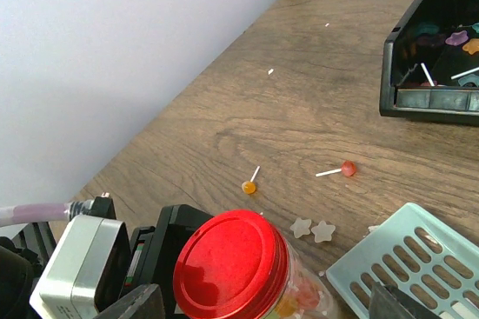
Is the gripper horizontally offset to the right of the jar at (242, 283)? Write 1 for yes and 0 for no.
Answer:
1
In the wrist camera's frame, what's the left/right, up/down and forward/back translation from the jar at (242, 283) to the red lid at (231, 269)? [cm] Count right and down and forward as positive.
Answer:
(-0.6, -0.4, +0.9)
